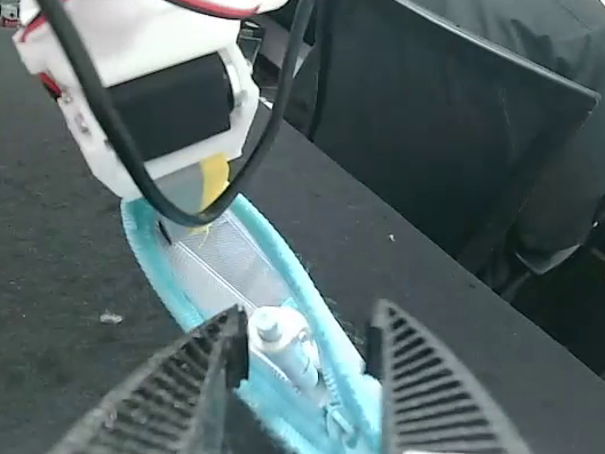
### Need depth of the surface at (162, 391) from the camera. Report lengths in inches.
Roughly 3.8 inches

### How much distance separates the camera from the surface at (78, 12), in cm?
Roughly 11.9 centimetres

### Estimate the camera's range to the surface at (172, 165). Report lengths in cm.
Roughly 14.5 centimetres

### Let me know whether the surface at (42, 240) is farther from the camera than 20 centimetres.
Yes

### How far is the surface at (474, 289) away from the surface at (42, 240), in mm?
Roughly 355 millimetres

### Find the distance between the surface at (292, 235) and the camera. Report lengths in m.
Roughly 0.443 metres

